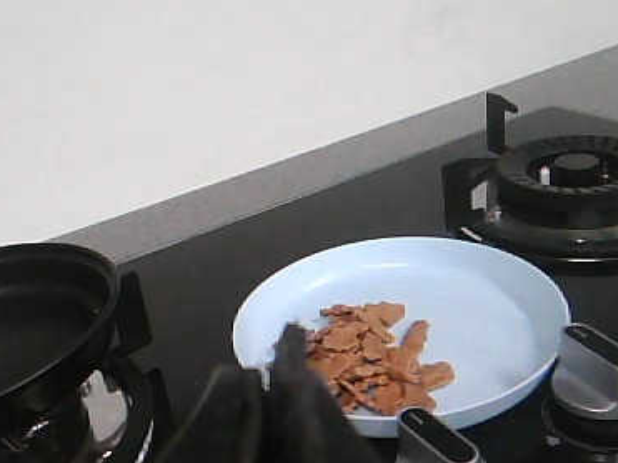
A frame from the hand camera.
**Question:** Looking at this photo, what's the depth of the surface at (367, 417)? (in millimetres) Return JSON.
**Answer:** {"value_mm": 382}

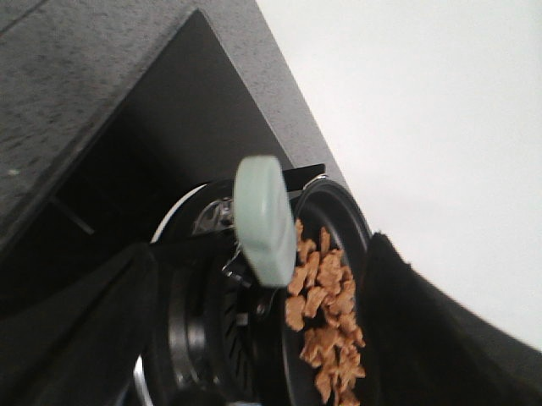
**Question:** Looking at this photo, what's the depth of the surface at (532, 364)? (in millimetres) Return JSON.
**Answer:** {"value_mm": 66}

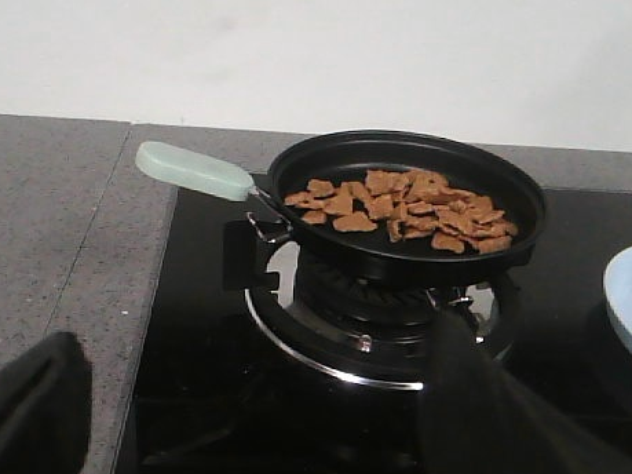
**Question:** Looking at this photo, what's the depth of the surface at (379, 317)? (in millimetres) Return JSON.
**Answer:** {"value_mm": 396}

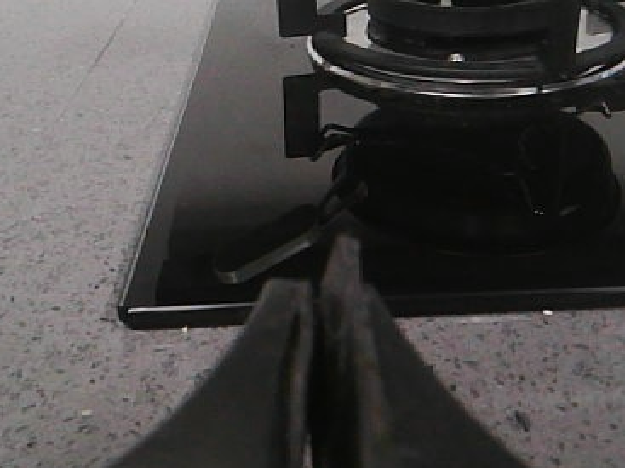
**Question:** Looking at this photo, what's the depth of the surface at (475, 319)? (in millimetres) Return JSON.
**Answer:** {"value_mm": 248}

